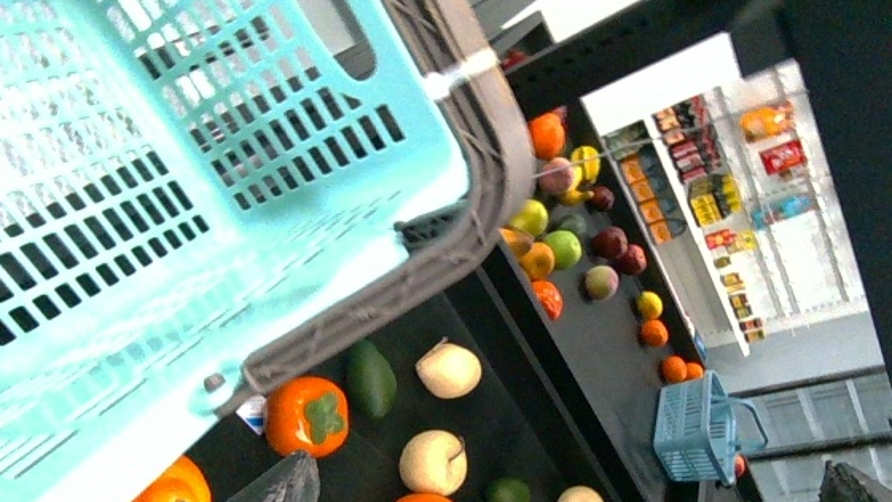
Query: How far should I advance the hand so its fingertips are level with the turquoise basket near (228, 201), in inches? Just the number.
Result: 15.0
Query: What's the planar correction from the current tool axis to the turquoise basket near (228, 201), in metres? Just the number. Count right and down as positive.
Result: (-0.215, 0.076)
